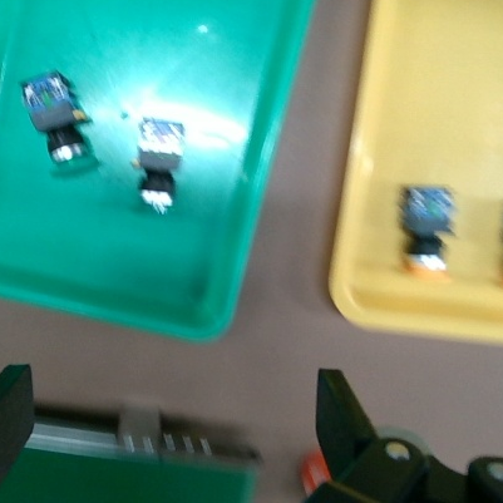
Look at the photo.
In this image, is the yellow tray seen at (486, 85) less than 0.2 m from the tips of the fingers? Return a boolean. False
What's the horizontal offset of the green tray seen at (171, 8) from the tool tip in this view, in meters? left by 0.020
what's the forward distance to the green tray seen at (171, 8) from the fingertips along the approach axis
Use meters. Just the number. 0.264
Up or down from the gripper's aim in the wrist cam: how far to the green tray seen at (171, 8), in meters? up by 0.194
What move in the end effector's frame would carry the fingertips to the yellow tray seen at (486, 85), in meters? right by 0.253; up by 0.132; forward by 0.272
